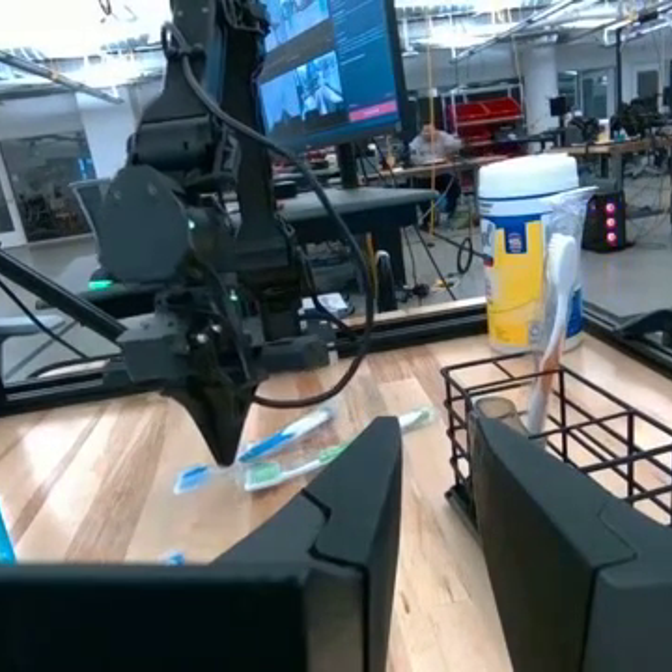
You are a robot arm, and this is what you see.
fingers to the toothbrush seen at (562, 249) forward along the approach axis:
24.1cm
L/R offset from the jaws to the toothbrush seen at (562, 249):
Right by 9.2cm
